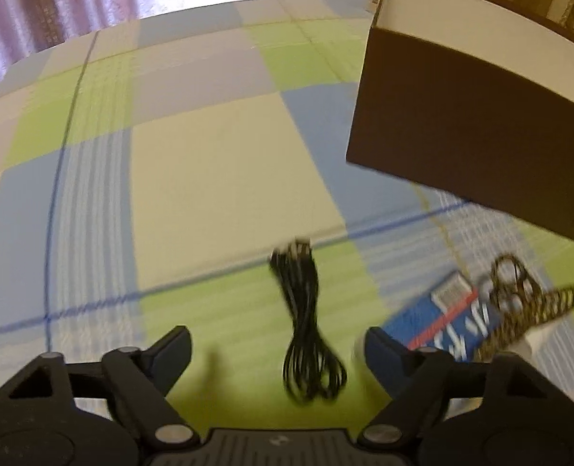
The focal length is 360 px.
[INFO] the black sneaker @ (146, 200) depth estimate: Not in this picture.
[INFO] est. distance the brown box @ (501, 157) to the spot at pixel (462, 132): 3.7 centimetres.
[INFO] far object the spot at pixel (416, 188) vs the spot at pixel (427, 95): The spot at pixel (416, 188).
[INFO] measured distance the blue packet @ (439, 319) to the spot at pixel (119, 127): 31.0 centimetres.
